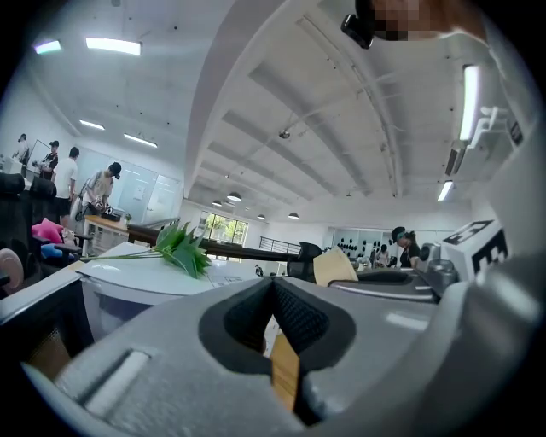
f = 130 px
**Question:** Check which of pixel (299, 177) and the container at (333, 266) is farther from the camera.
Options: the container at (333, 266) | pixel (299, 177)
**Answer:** pixel (299, 177)

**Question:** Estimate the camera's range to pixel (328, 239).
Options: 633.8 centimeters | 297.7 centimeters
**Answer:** 633.8 centimeters

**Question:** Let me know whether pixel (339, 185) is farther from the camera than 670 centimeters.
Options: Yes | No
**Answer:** No

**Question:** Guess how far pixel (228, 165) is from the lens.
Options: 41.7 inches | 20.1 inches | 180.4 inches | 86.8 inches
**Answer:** 180.4 inches

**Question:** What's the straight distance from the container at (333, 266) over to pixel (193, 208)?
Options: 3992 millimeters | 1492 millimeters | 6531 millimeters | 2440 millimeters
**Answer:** 6531 millimeters

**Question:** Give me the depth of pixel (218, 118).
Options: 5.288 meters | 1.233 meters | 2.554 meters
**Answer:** 2.554 meters

